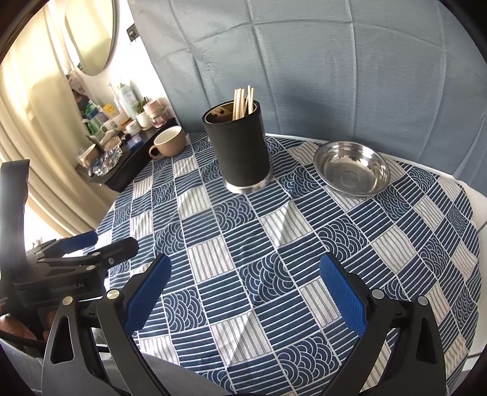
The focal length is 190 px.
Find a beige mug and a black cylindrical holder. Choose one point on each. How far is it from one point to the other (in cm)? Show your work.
Beige mug: pixel (169, 142), depth ≈ 50.6 cm
Black cylindrical holder: pixel (237, 142), depth ≈ 30.8 cm
Gap across the image ≈ 22.1 cm
Depth gap = 50.6 - 30.8 = 19.8 cm
Total distance = sqrt(gap across the image^2 + depth gap^2) = sqrt(22.1^2 + 19.8^2) = 29.7 cm
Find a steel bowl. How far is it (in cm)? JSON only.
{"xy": [354, 169], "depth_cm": 36.0}
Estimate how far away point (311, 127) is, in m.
0.423
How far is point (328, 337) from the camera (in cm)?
19.2
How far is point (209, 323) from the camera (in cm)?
24.3
